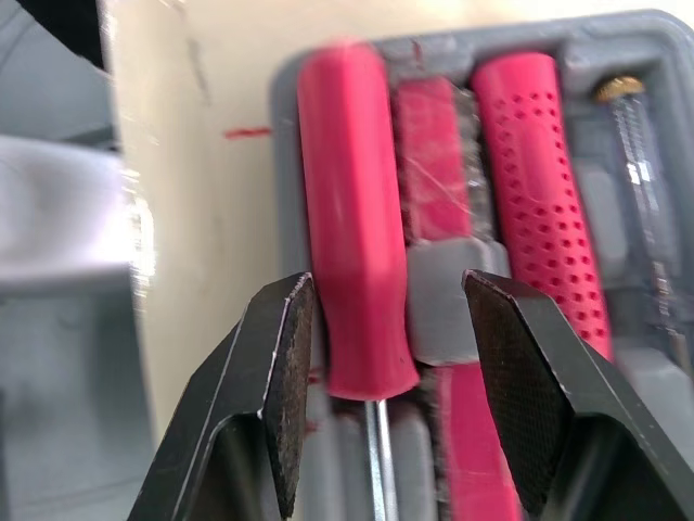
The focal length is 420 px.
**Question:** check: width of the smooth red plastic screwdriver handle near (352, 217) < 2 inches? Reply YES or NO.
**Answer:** YES.

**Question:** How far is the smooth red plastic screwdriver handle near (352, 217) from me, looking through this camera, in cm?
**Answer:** 9.8

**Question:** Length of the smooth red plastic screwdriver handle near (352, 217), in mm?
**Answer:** 84

